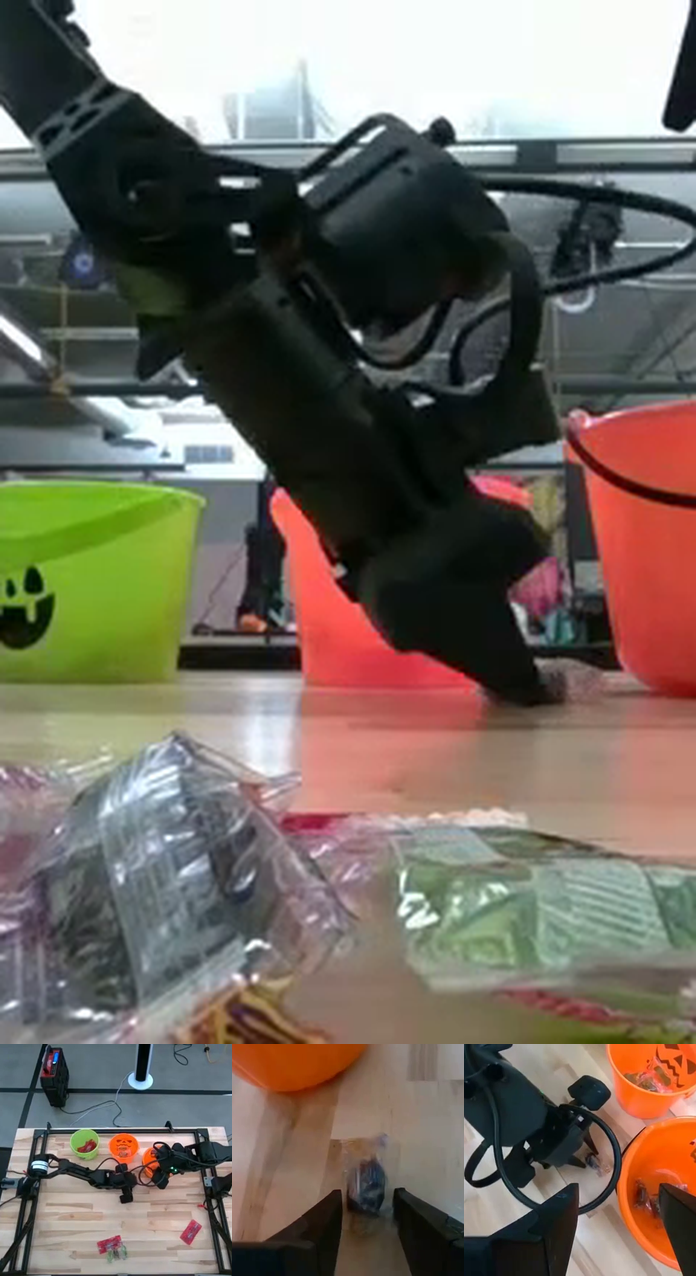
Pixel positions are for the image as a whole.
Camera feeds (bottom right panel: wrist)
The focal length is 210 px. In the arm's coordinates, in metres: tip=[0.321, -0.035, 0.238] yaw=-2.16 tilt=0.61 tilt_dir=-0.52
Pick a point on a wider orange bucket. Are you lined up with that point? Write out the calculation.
Wider orange bucket: pixel (695, 1186)
Going straight down, the gripper lands at: (619, 1204)
Gap right in the image ≈ 0.125 m
Gap up in the image ≈ 0.034 m
Image right, in the arm's axes = (cos(yaw), sin(yaw)) = (cos(-2.16), sin(-2.16)) = (-0.556, -0.831)
Image up, in the arm's axes = (-sin(yaw), cos(yaw)) = (0.831, -0.556)
Move = gap right * image right + gap up * image up = 0.125 * (-0.556, -0.831) + 0.034 * (0.831, -0.556) = (-0.041, -0.123) m
Goal = tip + move = (0.321, -0.035) + (-0.041, -0.123) = (0.280, -0.158) m
Length of the move = sqrt((-0.041)^2 + (-0.123)^2) = 0.130 m
Lined up (within 0.02 m)? 0.130 >= 0.02, so no
